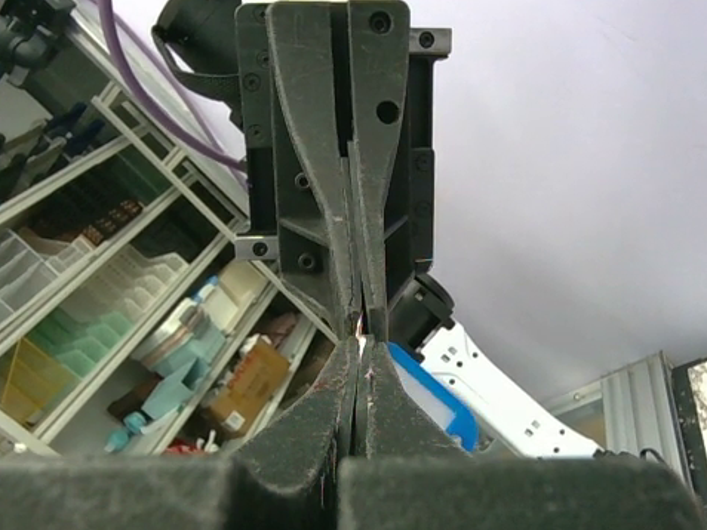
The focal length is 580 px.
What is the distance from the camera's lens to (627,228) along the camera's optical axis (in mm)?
703

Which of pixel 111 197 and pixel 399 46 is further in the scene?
pixel 111 197

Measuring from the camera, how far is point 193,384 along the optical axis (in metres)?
2.337

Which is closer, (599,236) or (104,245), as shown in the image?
(599,236)

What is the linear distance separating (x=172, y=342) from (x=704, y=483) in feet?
6.888

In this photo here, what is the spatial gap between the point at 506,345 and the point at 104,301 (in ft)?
6.441

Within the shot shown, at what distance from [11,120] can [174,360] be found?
1.363 meters

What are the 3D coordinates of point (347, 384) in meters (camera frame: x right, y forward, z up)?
(-0.001, 0.110, -0.023)

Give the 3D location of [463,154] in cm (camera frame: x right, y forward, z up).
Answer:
(13.6, 71.8, 13.7)

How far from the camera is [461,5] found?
624 mm

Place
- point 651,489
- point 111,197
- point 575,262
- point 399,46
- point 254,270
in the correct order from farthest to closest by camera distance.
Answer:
point 254,270 > point 111,197 > point 575,262 > point 399,46 > point 651,489

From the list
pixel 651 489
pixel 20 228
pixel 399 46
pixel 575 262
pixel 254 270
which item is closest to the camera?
pixel 651 489

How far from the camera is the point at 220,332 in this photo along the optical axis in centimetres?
256.3

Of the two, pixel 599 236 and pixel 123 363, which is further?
pixel 123 363

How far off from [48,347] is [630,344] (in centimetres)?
198.5

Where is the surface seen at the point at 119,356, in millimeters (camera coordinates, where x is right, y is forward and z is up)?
(-864, 2190, -337)

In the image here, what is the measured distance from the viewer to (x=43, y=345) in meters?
2.105

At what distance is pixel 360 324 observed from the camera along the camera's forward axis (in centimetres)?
16.0

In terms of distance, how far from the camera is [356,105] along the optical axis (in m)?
0.192

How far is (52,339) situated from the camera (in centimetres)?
215.6

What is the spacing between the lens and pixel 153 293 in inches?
101.22

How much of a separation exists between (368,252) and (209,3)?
175mm

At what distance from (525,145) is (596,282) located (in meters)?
0.216
